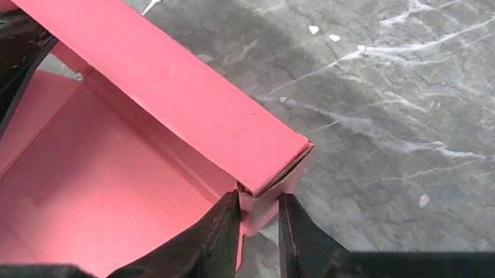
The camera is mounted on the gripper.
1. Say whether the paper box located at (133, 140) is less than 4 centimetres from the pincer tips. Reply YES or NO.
NO.
